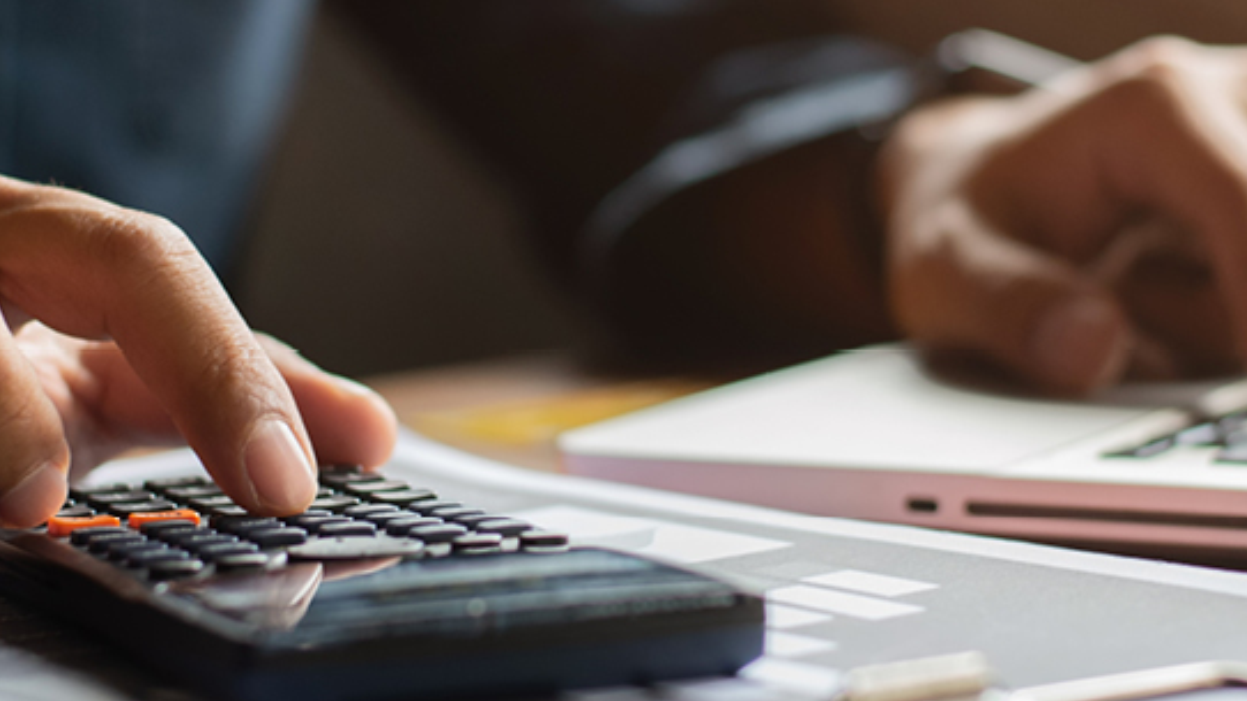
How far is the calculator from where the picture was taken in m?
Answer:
0.354
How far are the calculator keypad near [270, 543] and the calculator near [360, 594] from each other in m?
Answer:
0.048
